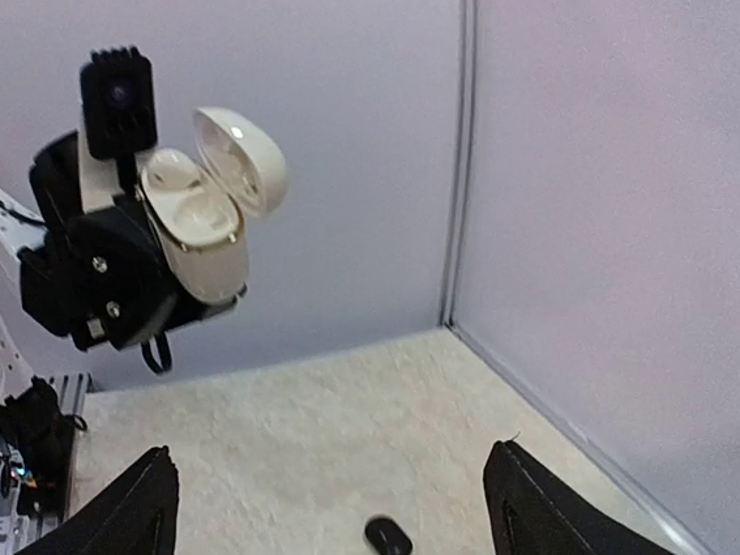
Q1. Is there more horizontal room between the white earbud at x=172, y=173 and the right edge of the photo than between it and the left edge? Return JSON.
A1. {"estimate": "yes"}

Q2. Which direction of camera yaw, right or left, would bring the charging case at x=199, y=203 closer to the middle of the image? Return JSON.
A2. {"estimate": "left"}

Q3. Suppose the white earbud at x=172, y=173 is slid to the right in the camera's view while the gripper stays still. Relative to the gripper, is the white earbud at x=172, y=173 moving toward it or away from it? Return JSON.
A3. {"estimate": "toward it"}

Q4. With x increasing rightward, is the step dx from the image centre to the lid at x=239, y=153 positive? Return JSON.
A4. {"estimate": "no"}

